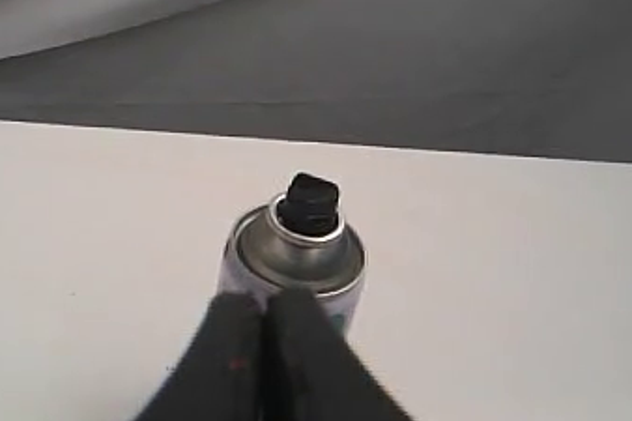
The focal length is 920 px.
The side offset from the fingertips to the spray can works out to 1.3cm right.
The axial distance from the jaws to the spray can is 22.3cm.
